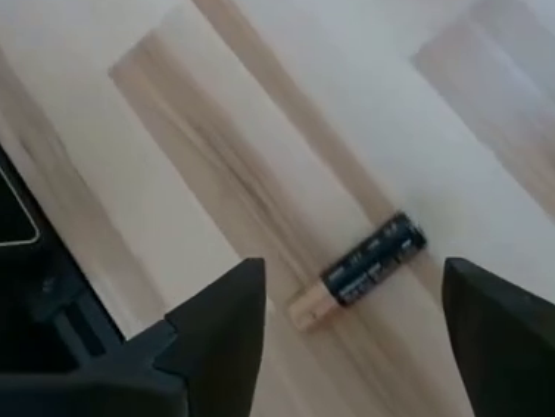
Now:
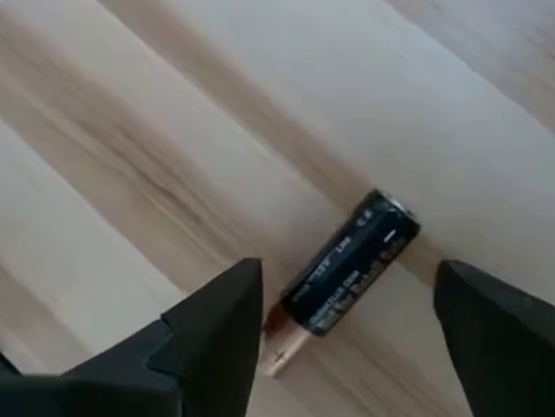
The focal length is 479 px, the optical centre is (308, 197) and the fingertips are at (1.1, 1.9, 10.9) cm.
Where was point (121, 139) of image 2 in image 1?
[222, 144]
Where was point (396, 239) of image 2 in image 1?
[410, 247]
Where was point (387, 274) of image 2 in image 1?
[398, 273]
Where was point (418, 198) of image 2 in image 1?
[429, 222]
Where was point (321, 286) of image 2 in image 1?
[352, 270]
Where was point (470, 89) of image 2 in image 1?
[479, 158]
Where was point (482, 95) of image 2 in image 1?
[486, 164]
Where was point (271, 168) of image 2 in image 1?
[329, 185]
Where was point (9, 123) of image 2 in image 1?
[139, 116]
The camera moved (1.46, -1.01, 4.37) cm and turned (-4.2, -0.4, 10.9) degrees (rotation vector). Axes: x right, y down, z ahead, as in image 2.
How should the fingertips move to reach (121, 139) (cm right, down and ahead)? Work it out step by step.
Match in image 1: (222, 144)
Lens distortion: small
Without the rotation = (222, 144) rotated by (4.2, 0.4, -10.9) degrees = (213, 126)
Shift in x = 213 - 121 = 92 px
Pixels from centre = 213 - 308 = -95 px
Depth = (focal length * move right - pixels from centre * move ahead) / shift = (479 * 1.46 - (-95) * 4.37) / 92 = (699.34 - (-415.15)) / 92 = 1114.49 / 92 = 12.1 cm
Right of the camera = (x - centre x) * depth / focal length = (121 - 308) * 12.1 / 479 = -4.7 cm
Down from the camera = (y - centre y) * depth / focal length = (139 - 197) * 12.1 / 479 = -1.5 cm
Offset = (right, down, depth) - fingertips = (-4.7, -1.5, 12.1) - (1.1, 1.9, 10.9) = (-5.8, -3.4, 1.2) cm
Would closing now pinch that exact spot? no
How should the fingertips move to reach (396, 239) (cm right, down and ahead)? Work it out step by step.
Match in image 1: (410, 247)
Lens distortion: small
Without the rotation = (410, 247) rotated by (4.2, 0.4, -10.9) degrees = (417, 192)
Shift in y = 192 - 239 = -47 px
Pixels from centre = 192 - 197 = -5 px
Depth = (focal length * move down - pixels from centre * move ahead) / shift = (479 * (-1.01) - (-5) * 4.37) / (-47) = (-483.79 - (-21.85)) / (-47) = -461.94 / (-47) = 9.8 cm
Right of the camera = (x - centre x) * depth / focal length = (396 - 308) * 9.8 / 479 = 1.8 cm
Down from the camera = (y - centre y) * depth / focal length = (239 - 197) * 9.8 / 479 = 0.9 cm
Offset = (right, down, depth) - fingertips = (1.8, 0.9, 9.8) - (1.1, 1.9, 10.9) = (0.7, -1.0, -1.1) cm
Would closing now pinch that exact spot? maybe
